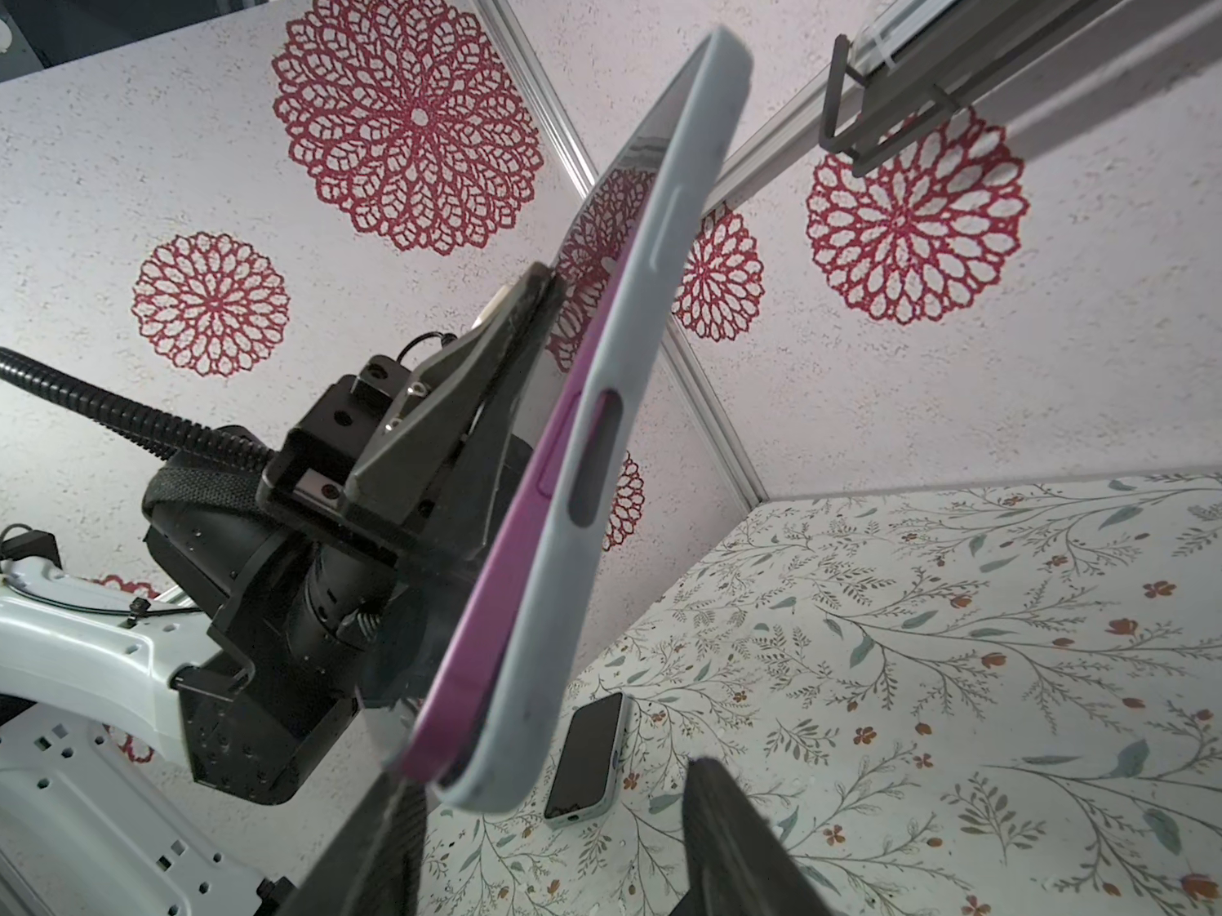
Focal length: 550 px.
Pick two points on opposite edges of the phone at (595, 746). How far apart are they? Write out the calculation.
Real span: about 14.2 cm
Edge pixels: (574, 821), (611, 695)
Span in the image = sqrt((611 - 574)^2 + (821 - 695)^2) = 131 px
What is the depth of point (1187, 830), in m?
0.261
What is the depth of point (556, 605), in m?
0.079
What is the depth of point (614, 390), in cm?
8.9
